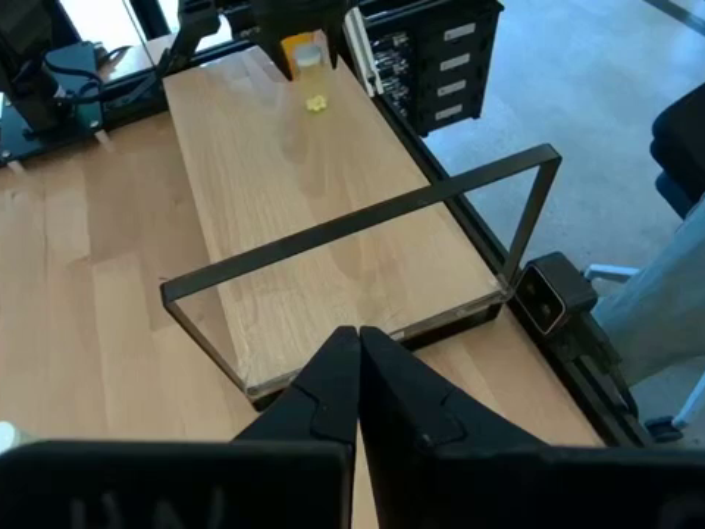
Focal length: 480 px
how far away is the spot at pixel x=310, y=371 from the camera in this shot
Somewhere near 3.2 inches.
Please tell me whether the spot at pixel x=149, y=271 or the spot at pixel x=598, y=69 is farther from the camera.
The spot at pixel x=598, y=69, it's more distant.
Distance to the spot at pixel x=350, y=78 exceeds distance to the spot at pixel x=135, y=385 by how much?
5.3 inches farther.
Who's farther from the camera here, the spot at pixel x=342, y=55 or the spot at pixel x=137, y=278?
It would be the spot at pixel x=342, y=55.
